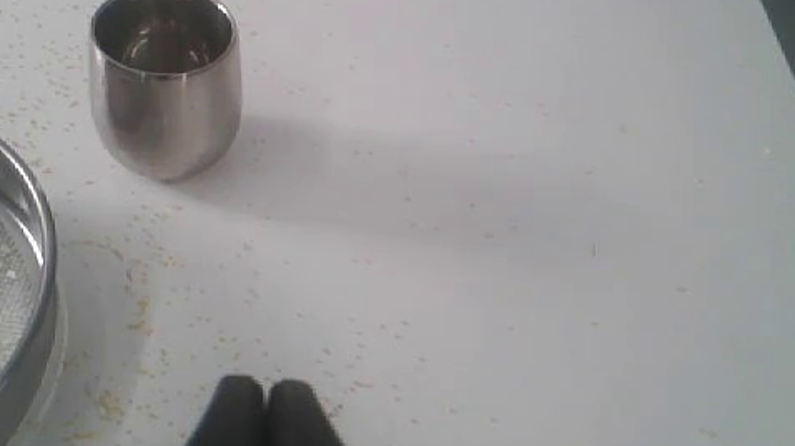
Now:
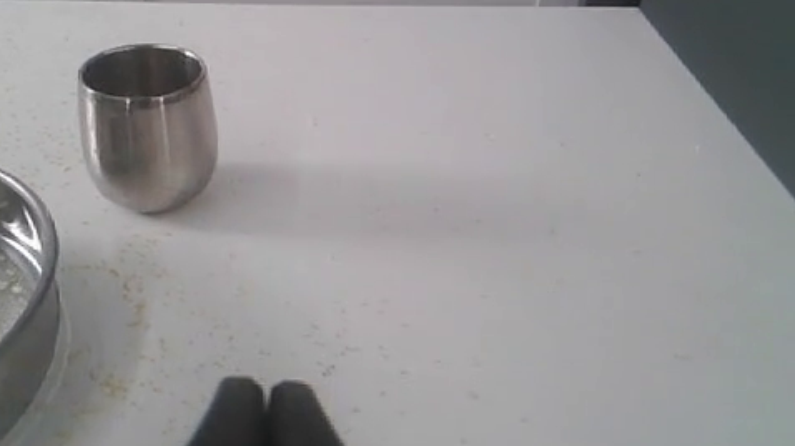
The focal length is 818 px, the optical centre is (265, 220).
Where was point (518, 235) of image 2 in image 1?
[559, 249]
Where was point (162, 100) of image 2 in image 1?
[183, 76]
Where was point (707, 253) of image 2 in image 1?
[762, 296]
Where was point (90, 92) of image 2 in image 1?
[101, 53]
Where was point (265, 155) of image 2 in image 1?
[293, 108]
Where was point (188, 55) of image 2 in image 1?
[219, 8]
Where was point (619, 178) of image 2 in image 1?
[681, 181]
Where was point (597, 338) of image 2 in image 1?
[627, 399]
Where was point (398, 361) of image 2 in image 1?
[412, 407]
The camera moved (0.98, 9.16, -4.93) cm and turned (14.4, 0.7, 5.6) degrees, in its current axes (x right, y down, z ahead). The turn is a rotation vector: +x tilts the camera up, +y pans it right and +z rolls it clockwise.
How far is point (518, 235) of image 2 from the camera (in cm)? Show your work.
Match in image 1: (559, 249)
Lens distortion: small
Corrected for the turn = (559, 249) rotated by (-14.4, -0.7, -5.6) degrees = (570, 430)
Disparity in y = 430 - 235 = 195 px
Pixels from centre = 430 - 220 = 210 px
Depth = (focal length * move down - pixels from centre * move ahead) / disparity = (818 * 9.16 - 210 * (-4.93)) / 195 = (7492.88 - (-1035.3)) / 195 = 8528.18 / 195 = 43.7 cm
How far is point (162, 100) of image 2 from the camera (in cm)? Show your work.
Match in image 1: (183, 76)
Lens distortion: small
Corrected for the turn = (183, 76) rotated by (-14.4, -0.7, -5.6) degrees = (170, 292)
Disparity in y = 292 - 100 = 192 px
Pixels from centre = 292 - 220 = 72 px
Depth = (focal length * move down - pixels from centre * move ahead) / disparity = (818 * 9.16 - 72 * (-4.93)) / 192 = (7492.88 - (-354.96)) / 192 = 7847.84 / 192 = 40.9 cm
